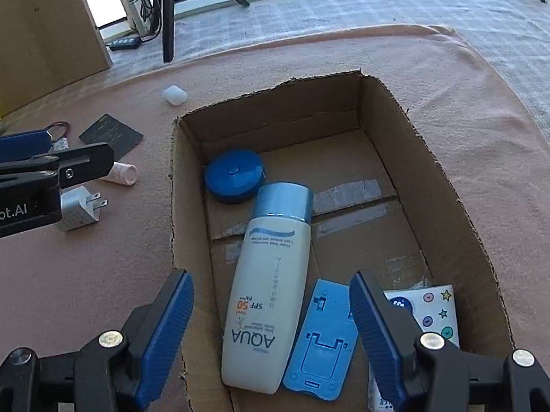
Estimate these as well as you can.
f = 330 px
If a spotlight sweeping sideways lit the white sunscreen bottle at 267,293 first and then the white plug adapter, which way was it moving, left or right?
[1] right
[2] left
2
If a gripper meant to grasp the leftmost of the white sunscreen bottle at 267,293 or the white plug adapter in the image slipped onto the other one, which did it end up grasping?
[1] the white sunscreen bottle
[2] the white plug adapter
1
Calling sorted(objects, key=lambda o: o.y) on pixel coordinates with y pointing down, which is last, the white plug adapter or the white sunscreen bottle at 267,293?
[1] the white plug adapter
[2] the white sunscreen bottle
2
